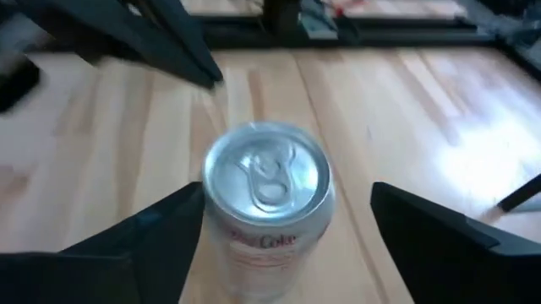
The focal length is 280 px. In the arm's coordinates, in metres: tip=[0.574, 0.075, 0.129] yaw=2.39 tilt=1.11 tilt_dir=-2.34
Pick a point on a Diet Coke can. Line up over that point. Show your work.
Diet Coke can: at (211, 199)
Going straight down, the gripper lands at: (294, 199)
Error right in the picture ≈ -0.033 m
Error up in the picture ≈ -0.002 m
Picture right, in the arm's axes = (cos(yaw), sin(yaw)) = (cos(2.39), sin(2.39)) = (-0.731, 0.683)
Picture up, in the arm's axes = (-sin(yaw), cos(yaw)) = (-0.683, -0.731)
Move = error right × picture right + error up × picture up = -0.033 × (-0.731, 0.683) + (-0.002) × (-0.683, -0.731) = (0.025, -0.021) m
Target = tip + move = (0.574, 0.075) + (0.025, -0.021) = (0.599, 0.054) m
Length of the move = √(0.025² + (-0.021)²) = 0.033 m
Lined up already (within 0.02 m)? 0.033 ≥ 0.02, so no
